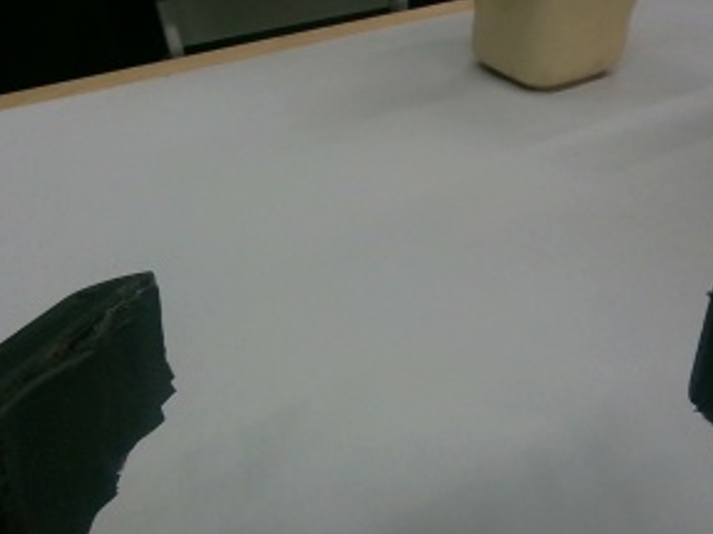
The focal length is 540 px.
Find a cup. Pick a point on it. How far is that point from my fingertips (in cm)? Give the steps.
Where the fingertips would meet: pixel (423, 311), depth ≈ 11.4 cm
Cup: pixel (557, 26), depth ≈ 31.9 cm
Ahead = object depth − fingertip depth = 31.9 − 11.4 = 20.5 cm
Right of the fingertips ≈ 9.7 cm
Down from the fingertips ≈ -15.6 cm
Total distance = √(ahead² + right² + down²) = √(20.5² + 9.7² + (-15.6)²) = 27.5 cm
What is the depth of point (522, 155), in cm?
29.1
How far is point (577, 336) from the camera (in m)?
0.193
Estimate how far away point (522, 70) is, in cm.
34.5
